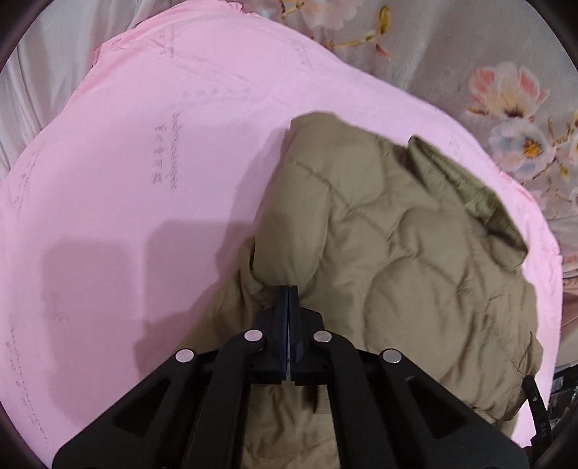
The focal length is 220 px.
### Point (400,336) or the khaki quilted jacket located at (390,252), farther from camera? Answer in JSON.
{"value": "khaki quilted jacket located at (390,252)"}

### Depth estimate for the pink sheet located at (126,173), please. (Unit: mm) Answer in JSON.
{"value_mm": 132}

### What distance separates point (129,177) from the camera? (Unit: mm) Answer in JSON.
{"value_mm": 131}

